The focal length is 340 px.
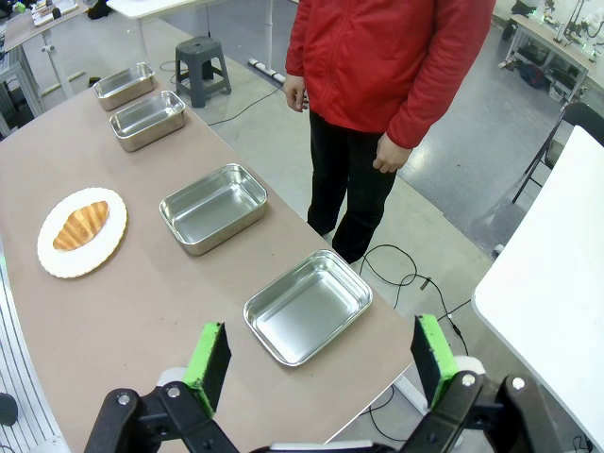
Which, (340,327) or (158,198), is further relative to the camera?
(158,198)

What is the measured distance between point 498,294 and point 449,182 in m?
1.596

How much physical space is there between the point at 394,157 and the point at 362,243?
2.022 feet

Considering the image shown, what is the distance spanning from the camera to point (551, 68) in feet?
10.647

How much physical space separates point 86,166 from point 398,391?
57.82 inches

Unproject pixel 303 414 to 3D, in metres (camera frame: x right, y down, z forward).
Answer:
(0.001, 0.274, 0.466)

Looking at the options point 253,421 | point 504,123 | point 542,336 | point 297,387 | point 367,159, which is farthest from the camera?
point 504,123

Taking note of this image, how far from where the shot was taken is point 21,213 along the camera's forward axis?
63.0cm

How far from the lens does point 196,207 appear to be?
0.660 m

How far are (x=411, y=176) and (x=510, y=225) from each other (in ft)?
2.337

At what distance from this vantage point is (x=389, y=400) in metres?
1.360

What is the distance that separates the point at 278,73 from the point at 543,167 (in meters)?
2.315

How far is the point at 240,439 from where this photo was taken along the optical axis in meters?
0.436

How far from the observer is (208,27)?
307.9 centimetres

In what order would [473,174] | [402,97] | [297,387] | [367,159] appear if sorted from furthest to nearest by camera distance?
[473,174] → [367,159] → [402,97] → [297,387]

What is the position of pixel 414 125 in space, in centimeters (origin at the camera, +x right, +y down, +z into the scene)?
(26.6, -25.5, 75.4)

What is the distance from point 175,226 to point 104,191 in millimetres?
209

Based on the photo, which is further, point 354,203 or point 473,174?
point 473,174

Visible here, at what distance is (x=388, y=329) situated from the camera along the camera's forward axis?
552mm

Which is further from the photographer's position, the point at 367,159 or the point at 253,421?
the point at 367,159

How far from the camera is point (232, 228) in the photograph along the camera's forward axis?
23.92 inches

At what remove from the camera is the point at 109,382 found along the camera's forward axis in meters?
0.459

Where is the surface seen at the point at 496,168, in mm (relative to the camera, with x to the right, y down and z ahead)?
(1404, -470, 2164)
